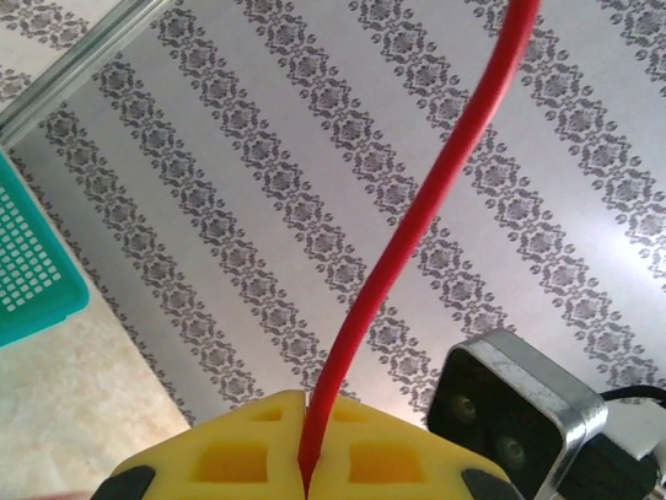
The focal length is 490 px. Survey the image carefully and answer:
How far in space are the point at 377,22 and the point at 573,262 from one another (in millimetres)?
452

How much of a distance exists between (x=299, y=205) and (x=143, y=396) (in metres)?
0.374

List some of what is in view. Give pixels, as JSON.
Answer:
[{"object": "raised red cable", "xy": [409, 224]}]

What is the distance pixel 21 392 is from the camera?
535 millimetres

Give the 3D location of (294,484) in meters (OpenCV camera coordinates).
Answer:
(-0.005, 0.030, 0.061)

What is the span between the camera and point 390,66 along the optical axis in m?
0.714

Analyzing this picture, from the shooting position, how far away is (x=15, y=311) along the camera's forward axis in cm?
55.9

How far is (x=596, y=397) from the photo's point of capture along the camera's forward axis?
14.4cm

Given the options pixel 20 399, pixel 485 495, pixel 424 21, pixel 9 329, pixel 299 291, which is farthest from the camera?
pixel 299 291

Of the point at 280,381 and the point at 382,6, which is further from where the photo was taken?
the point at 280,381

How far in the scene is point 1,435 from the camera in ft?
1.601

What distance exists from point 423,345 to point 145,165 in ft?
1.772

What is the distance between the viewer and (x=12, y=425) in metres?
0.505

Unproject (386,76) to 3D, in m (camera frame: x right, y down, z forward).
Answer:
(0.079, -0.257, 0.717)

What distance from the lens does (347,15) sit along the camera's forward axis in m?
0.711

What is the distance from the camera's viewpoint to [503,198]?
721mm

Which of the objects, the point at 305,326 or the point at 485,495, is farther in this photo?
the point at 305,326

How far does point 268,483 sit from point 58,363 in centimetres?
65.8
